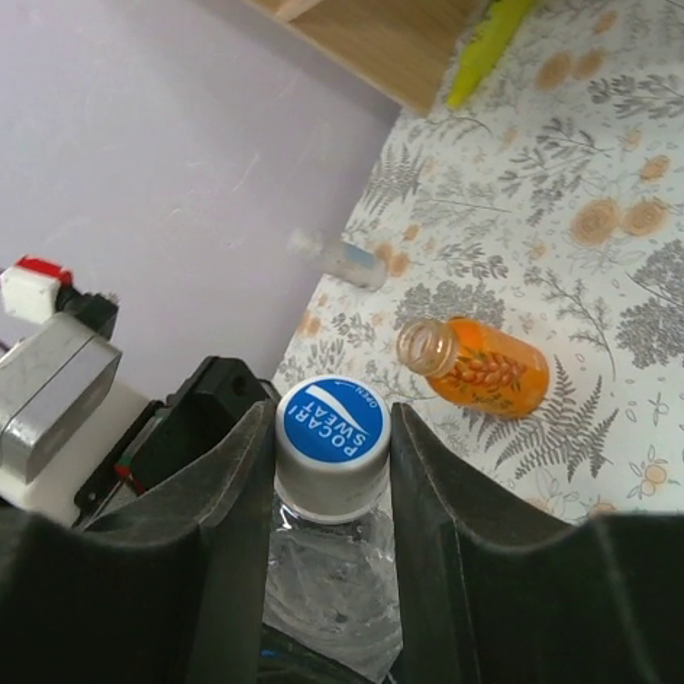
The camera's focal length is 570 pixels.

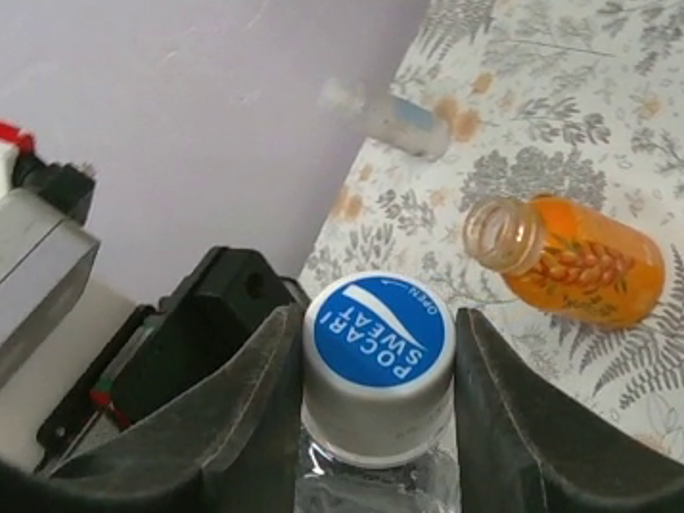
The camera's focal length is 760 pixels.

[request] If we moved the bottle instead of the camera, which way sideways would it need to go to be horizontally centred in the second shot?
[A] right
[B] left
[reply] [B] left
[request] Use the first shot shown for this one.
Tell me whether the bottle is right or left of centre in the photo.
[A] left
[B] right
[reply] [B] right
